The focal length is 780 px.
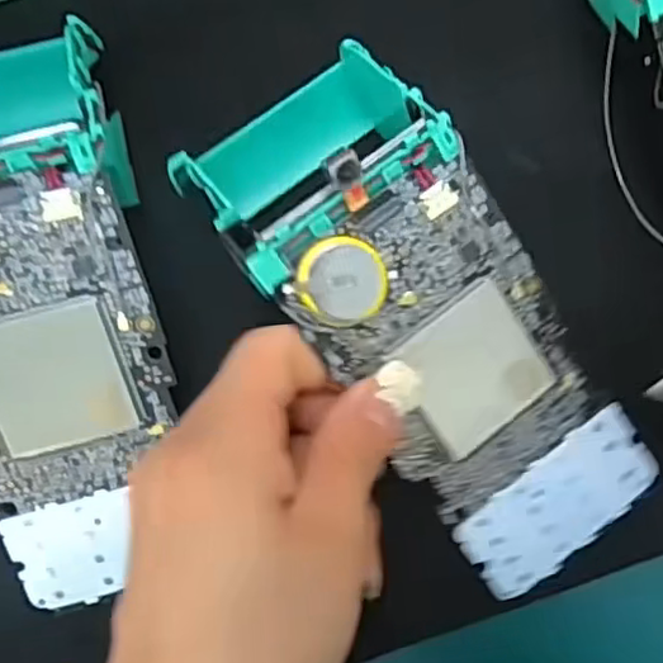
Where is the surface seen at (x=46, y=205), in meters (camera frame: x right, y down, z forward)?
(-0.078, -0.034, 0.237)

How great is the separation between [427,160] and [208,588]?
0.417 feet

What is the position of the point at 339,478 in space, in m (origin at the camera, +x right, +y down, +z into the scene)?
(0.002, 0.039, 0.203)

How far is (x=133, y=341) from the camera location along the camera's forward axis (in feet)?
0.80

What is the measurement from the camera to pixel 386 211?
0.726 ft

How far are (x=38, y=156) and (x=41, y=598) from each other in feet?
0.45

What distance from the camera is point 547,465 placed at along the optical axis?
0.24m

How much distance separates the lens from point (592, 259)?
0.860 ft

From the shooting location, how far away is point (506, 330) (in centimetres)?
23.0

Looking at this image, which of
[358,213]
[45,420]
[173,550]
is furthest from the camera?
[45,420]

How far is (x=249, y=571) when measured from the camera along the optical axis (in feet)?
0.60

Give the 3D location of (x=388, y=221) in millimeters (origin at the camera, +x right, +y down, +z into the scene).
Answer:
(17, -30, 222)

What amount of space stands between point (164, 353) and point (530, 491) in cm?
12.1

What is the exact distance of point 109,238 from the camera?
9.39 inches

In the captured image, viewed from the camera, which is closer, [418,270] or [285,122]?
[418,270]

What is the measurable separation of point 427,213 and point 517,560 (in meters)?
0.11

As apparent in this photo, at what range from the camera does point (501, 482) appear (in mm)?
236

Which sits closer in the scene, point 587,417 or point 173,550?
point 173,550

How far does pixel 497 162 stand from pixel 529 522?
0.404ft

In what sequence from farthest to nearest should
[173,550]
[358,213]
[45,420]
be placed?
[45,420] > [358,213] > [173,550]

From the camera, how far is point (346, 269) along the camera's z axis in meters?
0.22

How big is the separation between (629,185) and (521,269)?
0.06m

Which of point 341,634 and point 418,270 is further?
point 418,270
